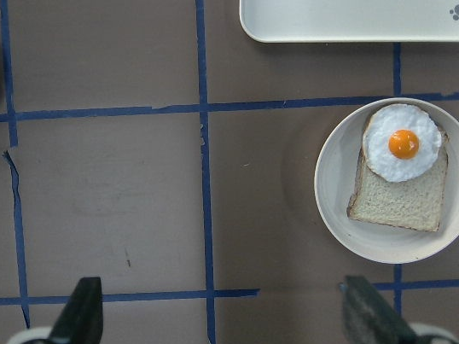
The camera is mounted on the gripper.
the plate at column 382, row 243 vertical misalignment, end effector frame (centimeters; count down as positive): 10.0
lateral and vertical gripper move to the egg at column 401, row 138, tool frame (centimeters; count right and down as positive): 23.5, -3.3
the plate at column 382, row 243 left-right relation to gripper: right
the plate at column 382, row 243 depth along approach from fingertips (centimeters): 32.1
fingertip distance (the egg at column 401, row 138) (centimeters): 38.4
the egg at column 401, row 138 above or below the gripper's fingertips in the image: above
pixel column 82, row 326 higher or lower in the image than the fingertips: lower
